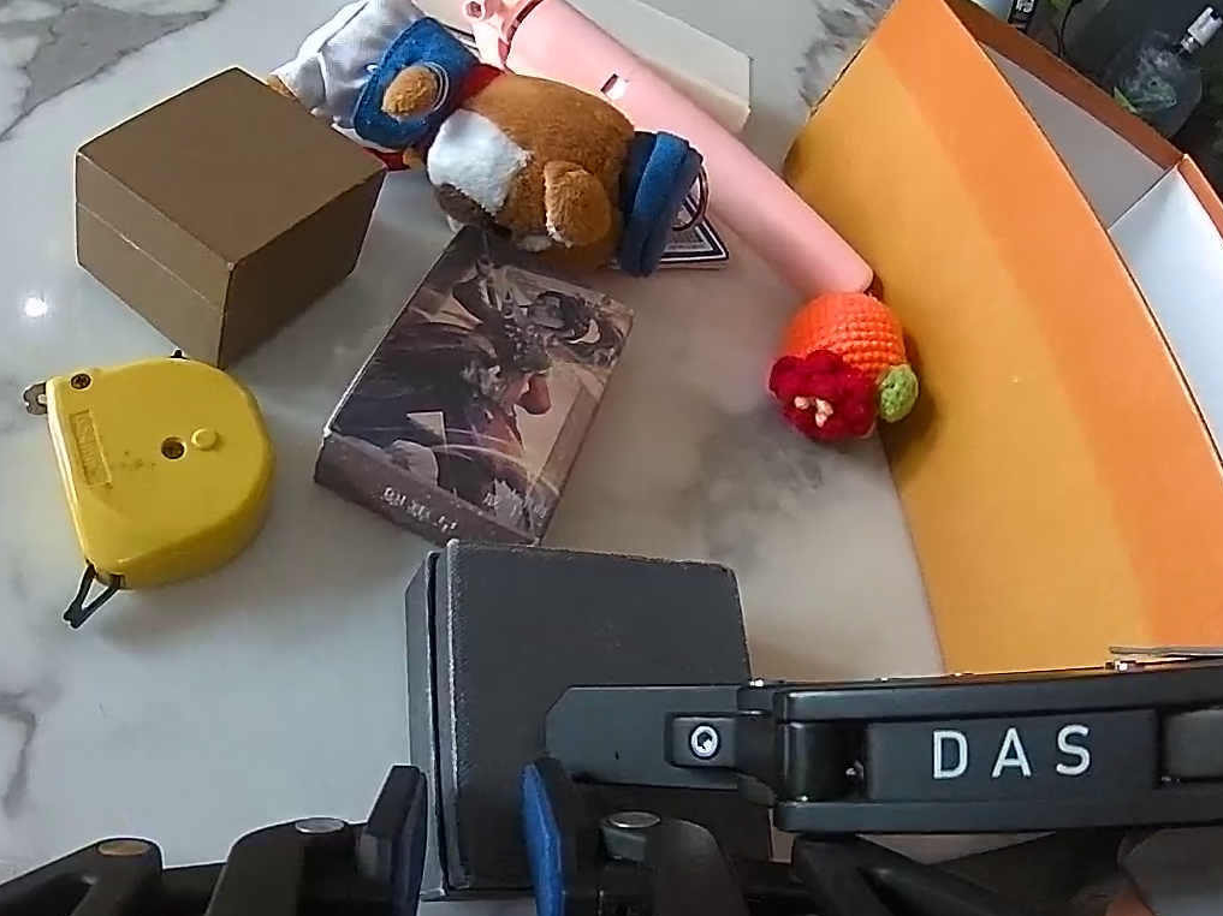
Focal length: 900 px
If the items were numbered upward starting from the bottom of the picture, which of the crochet fruit at (x=847, y=366) or the plush toy gets the smaller number?
=> the crochet fruit
A guess about which side of the crochet fruit at (x=847, y=366) the plush toy is on turned out incorrect. Which side was guessed, left or right?
=> right
Suppose the plush toy is pushed on its right side, camera view. Does it slide toward the yellow tape measure?
=> yes
